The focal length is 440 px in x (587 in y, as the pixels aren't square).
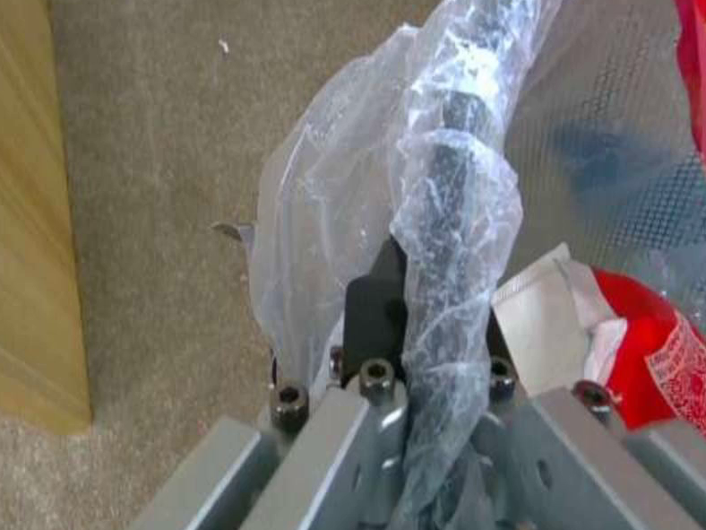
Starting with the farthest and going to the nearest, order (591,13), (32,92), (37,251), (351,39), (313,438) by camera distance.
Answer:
(351,39), (32,92), (37,251), (591,13), (313,438)

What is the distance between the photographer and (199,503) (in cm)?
7.0

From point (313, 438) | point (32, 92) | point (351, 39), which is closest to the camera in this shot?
point (313, 438)

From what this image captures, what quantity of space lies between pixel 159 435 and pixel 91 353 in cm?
8.1

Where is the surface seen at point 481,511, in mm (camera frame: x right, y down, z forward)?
(29, 42, 96)

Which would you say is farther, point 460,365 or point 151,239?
point 151,239

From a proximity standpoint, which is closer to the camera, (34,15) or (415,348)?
(415,348)

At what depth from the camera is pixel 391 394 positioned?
0.10 meters

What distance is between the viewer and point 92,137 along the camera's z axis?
1.467 ft

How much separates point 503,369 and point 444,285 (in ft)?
0.07

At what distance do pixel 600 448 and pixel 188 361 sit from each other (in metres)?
0.37

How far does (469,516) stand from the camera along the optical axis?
96 millimetres

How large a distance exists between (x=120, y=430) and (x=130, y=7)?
0.35 m

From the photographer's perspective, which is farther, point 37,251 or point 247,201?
point 247,201

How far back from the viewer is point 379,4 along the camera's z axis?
1.823ft

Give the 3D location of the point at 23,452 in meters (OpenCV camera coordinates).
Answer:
(-0.262, 0.112, 0.354)

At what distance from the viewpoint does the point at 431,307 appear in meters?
0.10

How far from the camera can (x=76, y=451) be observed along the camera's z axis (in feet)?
1.18

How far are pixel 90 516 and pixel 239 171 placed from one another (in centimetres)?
26.1

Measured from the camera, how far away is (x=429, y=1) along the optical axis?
570 mm

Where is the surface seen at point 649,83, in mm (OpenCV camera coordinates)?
(116, -53, 166)

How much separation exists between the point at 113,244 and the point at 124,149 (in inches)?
3.13

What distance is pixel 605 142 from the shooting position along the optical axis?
0.18 meters
